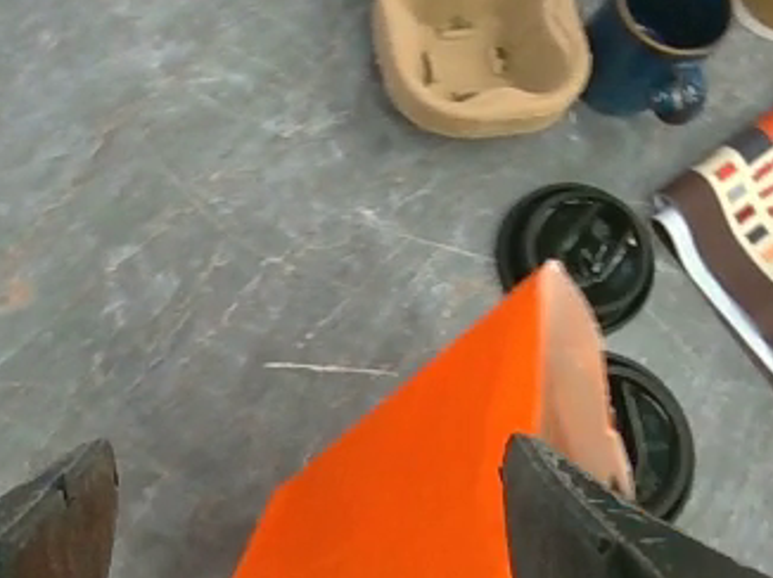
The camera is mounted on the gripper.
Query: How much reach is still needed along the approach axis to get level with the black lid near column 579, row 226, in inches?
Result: 11.4 inches
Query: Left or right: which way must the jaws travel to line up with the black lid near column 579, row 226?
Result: right
